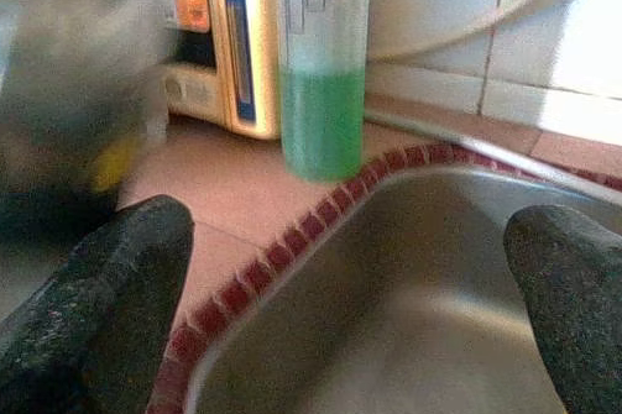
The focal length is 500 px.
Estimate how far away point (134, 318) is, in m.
0.070
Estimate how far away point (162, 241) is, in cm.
8.2
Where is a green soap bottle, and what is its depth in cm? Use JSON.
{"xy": [325, 43], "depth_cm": 30.9}
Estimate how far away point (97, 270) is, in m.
0.067
